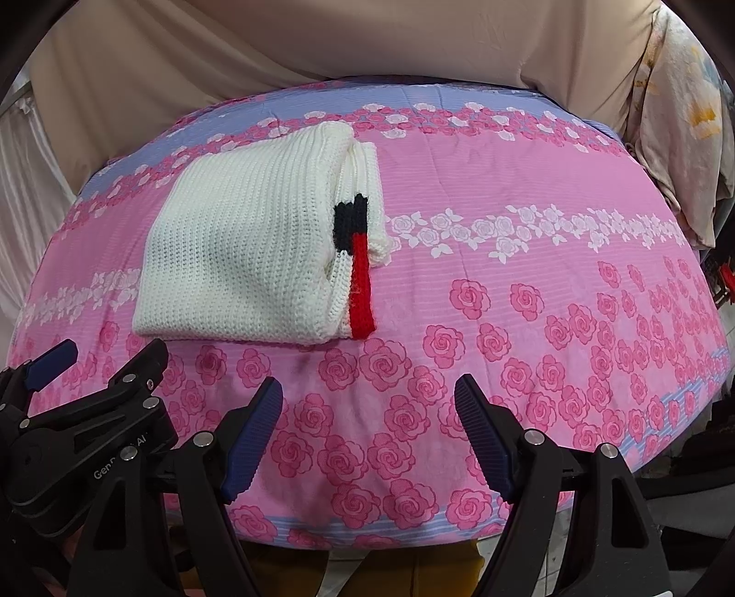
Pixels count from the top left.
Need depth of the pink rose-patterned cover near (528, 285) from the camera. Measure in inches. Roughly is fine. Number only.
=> 9
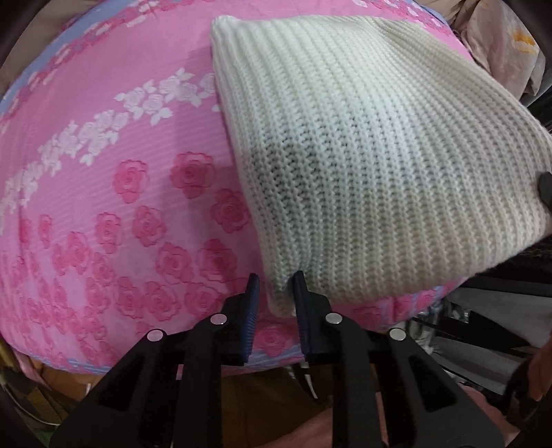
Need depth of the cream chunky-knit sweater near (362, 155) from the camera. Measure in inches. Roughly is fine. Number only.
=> 4
